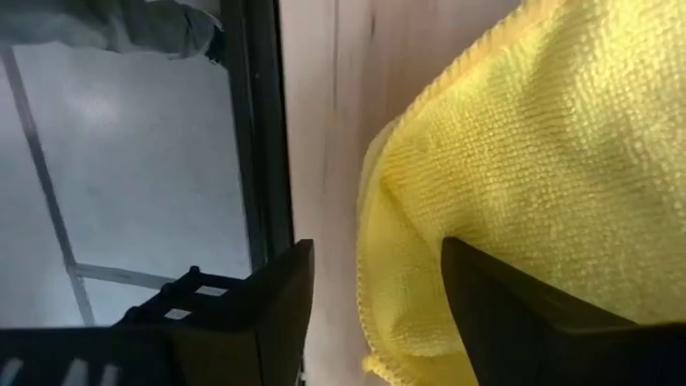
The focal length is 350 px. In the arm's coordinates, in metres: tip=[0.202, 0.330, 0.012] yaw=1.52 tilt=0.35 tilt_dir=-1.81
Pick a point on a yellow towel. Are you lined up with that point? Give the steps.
Yellow towel: pixel (527, 164)
Spot straight below the gripper: (383, 251)
Error right in the picture ≈ 0.038 m
Error up in the picture ≈ 0.029 m
Picture right, in the arm's axes = (cos(yaw), sin(yaw)) = (cos(1.52), sin(1.52)) = (0.051, 0.999)
Picture up, in the arm's axes = (-sin(yaw), cos(yaw)) = (-0.999, 0.051)
Move = error right × picture right + error up × picture up = 0.038 × (0.051, 0.999) + 0.029 × (-0.999, 0.051) = (-0.027, 0.039) m
Goal = tip + move = (0.202, 0.330) + (-0.027, 0.039) = (0.175, 0.369) m
Distance to move = √((-0.027)² + 0.039²) = 0.047 m
Lined up (within 0.02 m)? 0.047 ≥ 0.02, so no
